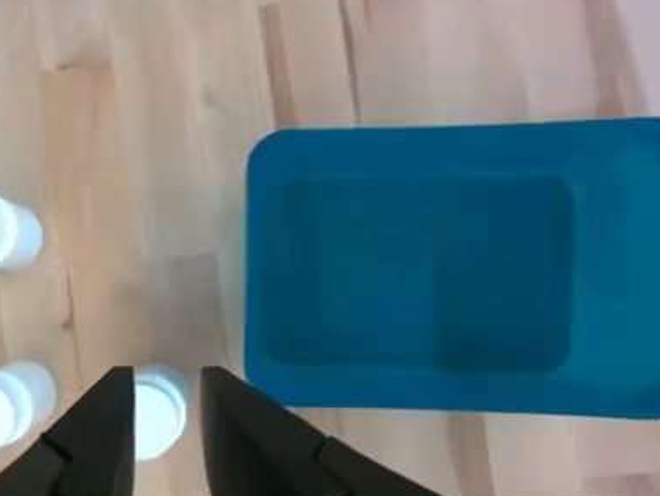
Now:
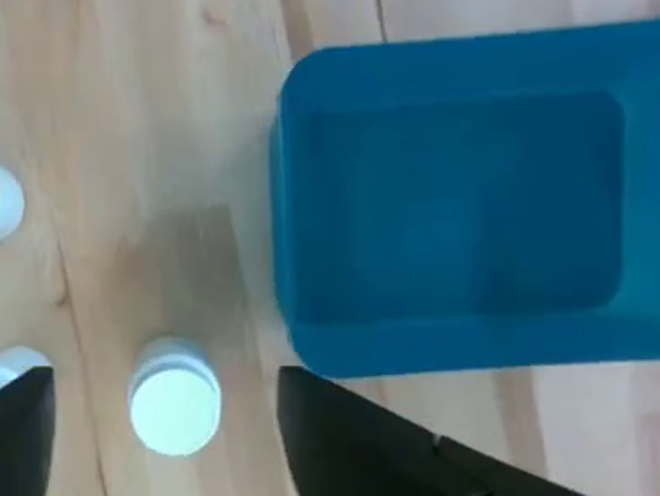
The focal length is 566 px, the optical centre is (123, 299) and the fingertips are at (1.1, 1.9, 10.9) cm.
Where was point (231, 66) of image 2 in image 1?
[225, 140]
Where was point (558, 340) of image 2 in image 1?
[506, 393]
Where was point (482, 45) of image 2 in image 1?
[442, 134]
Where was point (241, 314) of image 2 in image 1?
[220, 350]
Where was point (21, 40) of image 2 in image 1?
[53, 107]
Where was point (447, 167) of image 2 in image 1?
[409, 235]
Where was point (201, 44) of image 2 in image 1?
[202, 120]
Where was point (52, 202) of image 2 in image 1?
[66, 240]
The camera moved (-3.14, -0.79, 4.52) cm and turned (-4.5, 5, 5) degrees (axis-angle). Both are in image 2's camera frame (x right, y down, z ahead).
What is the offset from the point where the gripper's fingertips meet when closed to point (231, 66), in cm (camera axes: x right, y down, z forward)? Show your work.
Match in image 1: (225, 140)
Lens distortion: small
Corrected for the turn = (225, 140) rotated by (4.5, -5, -5) degrees = (160, 87)
Shift in x = 160 - 231 = -71 px
Pixels from centre = 160 - 123 = 37 px
Depth = (focal length × move right - pixels from centre × move ahead) / shift = (566 × (-3.14) - 37 × 4.52) / (-71) = (-1777.24 - 167.24) / (-71) = -1944.48 / (-71) = 27.4 cm
Right of the camera = (x - centre x) × depth / focal length = (231 - 123) × 27.4 / 566 = 5.2 cm
Down from the camera = (y - centre y) × depth / focal length = (66 - 299) × 27.4 / 566 = -11.3 cm
From the fingertips = (right, down, depth) - fingertips = (5.2, -11.3, 27.4) - (1.1, 1.9, 10.9) = (4.1, -13.2, 16.5) cm
Would closing now pinch that exact spot? no
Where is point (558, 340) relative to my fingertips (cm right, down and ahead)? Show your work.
Match in image 1: (506, 393)
Lens distortion: small
Corrected for the turn = (506, 393) rotated by (4.5, -5, -5) degrees = (440, 315)
Shift in x = 440 - 558 = -118 px
Pixels from centre = 440 - 123 = 317 px
Depth = (focal length × move right - pixels from centre × move ahead) / shift = (566 × (-3.14) - 317 × 4.52) / (-118) = (-1777.24 - 1432.84) / (-118) = -3210.08 / (-118) = 27.2 cm
Right of the camera ≈ 21.3 cm
Down from the camera ≈ 2.0 cm
From the fingertips = (right, down, depth) - fingertips = (21.3, 2.0, 27.2) - (1.1, 1.9, 10.9) = (20.2, 0.1, 16.3) cm
Would closing now pinch that exact spot? no
